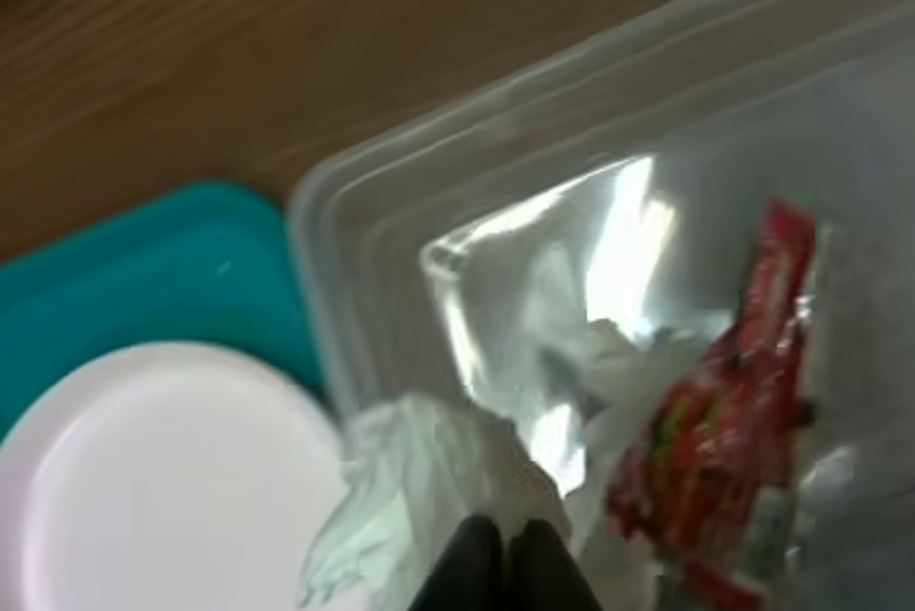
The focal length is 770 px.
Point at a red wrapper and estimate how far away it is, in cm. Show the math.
Location: (697, 495)
Edge pixels: (680, 575), (800, 214)
Size in pixels = sqrt((800 - 680)**2 + (575 - 214)**2) = 380 px
Actual size ~ 13.0 cm
Depth = focal length * actual size / size in pixels = 770 * 13.0 / 380 = 26.3 cm
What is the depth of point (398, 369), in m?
0.25
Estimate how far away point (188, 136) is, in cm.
35.8
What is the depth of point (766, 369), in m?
0.26
